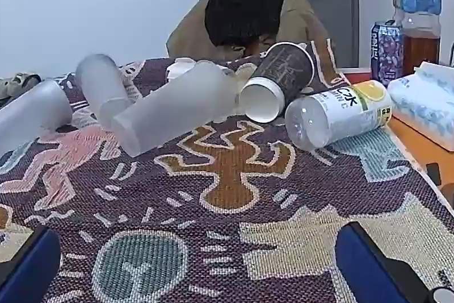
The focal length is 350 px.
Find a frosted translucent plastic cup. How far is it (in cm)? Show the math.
Pixel: (100, 81)
Endpoints: (86, 99), (122, 79)
Span in the image = sqrt((122 - 86)^2 + (99 - 79)^2) = 41 px
Physical span: about 6.6 cm
Depth = focal length * physical span / span in the image = 350 * 6.6 / 41 = 56.3 cm
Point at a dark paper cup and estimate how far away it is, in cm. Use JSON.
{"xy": [280, 78], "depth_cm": 46.8}
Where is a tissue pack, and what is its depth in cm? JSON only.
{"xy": [434, 101], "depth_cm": 37.4}
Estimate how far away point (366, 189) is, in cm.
31.6
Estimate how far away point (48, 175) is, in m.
0.408
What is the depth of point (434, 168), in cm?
33.4
